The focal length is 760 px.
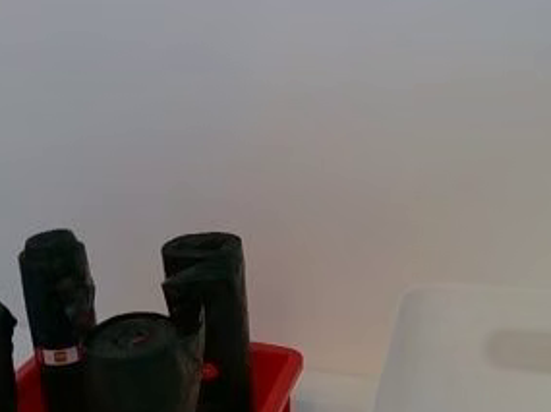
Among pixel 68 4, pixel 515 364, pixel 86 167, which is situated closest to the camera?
pixel 515 364

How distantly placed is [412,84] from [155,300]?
284mm

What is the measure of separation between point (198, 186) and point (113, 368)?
0.959ft

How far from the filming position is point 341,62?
54.2 cm

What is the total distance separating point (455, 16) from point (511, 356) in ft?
0.756

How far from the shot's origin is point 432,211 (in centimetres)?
55.6

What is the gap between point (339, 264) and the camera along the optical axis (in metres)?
0.591

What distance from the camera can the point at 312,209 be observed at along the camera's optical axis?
0.583m

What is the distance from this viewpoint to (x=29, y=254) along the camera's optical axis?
0.454m

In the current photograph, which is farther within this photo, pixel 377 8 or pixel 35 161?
pixel 35 161

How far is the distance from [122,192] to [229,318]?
221 mm

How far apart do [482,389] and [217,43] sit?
0.310 metres

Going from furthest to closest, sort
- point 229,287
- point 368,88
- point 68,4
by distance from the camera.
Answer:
point 68,4
point 368,88
point 229,287

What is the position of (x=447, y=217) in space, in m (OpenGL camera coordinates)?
(0.125, -0.009, -0.555)

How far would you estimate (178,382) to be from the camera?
336mm

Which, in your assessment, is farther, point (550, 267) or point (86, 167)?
point (86, 167)

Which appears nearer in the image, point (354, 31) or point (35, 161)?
point (354, 31)

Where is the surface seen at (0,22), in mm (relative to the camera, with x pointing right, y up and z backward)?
(-216, 144, -608)

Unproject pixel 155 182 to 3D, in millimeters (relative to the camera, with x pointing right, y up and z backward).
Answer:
(-96, 18, -613)

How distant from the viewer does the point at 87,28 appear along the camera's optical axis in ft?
1.933

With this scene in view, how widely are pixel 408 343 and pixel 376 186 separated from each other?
0.403 feet

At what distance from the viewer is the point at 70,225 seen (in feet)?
2.130

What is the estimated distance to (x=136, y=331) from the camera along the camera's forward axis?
344mm
